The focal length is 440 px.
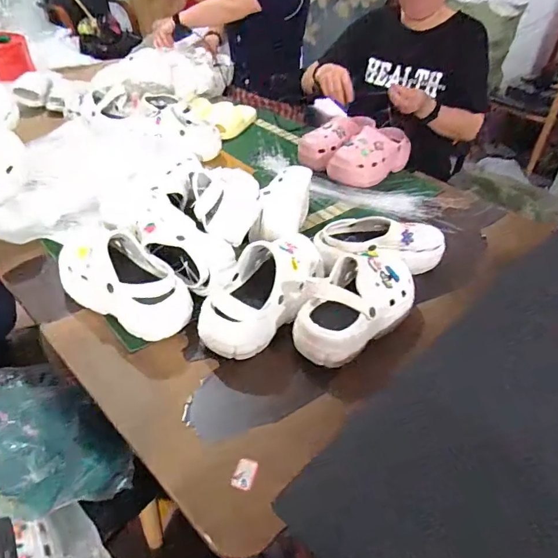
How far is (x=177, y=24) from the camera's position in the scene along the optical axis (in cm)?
155.6

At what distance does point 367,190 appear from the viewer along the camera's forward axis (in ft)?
3.52

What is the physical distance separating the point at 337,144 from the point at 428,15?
428mm

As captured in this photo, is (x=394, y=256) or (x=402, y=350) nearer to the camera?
(x=402, y=350)

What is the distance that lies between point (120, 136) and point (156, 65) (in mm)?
251

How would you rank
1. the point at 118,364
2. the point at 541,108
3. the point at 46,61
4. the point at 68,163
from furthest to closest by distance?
the point at 541,108 → the point at 46,61 → the point at 68,163 → the point at 118,364

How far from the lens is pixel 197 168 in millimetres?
911

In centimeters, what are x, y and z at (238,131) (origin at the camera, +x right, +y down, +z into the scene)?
(-11.6, -42.4, 127.8)

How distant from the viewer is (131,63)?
1170 mm

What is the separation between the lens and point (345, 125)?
112.3cm

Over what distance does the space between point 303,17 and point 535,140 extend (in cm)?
160.6

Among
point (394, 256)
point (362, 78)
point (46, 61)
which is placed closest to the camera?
point (394, 256)

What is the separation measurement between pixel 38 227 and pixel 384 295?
65.5 cm

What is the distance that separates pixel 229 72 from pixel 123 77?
0.55 metres

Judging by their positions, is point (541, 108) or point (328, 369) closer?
point (328, 369)

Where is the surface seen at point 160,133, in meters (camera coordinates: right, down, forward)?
(-0.288, -0.352, 1.072)

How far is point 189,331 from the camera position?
2.283 ft

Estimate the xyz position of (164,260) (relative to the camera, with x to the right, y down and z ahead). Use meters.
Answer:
(-0.176, -0.028, 0.678)

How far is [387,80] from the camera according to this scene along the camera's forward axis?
1301 millimetres

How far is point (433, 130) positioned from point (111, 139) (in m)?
0.84

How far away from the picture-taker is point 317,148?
3.629ft

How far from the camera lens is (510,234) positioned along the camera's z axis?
0.92 meters

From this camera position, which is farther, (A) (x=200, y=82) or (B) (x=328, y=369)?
(A) (x=200, y=82)
